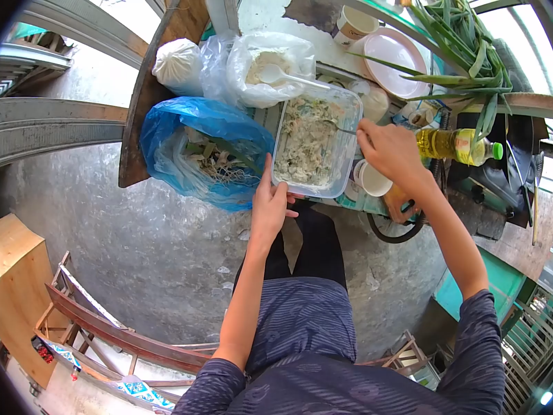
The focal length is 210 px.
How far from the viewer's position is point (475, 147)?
313 mm

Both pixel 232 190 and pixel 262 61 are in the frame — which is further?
pixel 232 190

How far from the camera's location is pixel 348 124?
14.93 inches

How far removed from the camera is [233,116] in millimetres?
268

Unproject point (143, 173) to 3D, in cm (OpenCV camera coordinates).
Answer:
(-21.5, -5.4, 29.2)

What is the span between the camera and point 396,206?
0.48 metres

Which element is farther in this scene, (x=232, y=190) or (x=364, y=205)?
(x=364, y=205)

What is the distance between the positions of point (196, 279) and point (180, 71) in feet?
4.87

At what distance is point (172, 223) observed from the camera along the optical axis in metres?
1.27

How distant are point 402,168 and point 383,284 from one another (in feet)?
6.12

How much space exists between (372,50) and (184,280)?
1.71 m

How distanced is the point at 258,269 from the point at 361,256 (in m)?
1.40

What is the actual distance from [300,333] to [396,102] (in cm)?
54.5

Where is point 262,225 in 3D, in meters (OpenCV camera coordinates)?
(-0.020, 0.026, 0.309)

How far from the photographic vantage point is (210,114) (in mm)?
243

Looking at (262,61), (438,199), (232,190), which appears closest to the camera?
(438,199)

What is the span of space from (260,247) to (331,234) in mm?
481

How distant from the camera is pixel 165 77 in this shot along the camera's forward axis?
215mm

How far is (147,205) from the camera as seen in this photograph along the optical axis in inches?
48.18

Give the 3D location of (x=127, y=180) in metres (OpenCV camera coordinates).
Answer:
(-0.215, -0.038, 0.250)

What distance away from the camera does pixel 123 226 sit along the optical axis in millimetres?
1256

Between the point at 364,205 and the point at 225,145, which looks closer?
the point at 225,145

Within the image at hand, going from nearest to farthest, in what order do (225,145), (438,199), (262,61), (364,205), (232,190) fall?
1. (438,199)
2. (262,61)
3. (225,145)
4. (232,190)
5. (364,205)
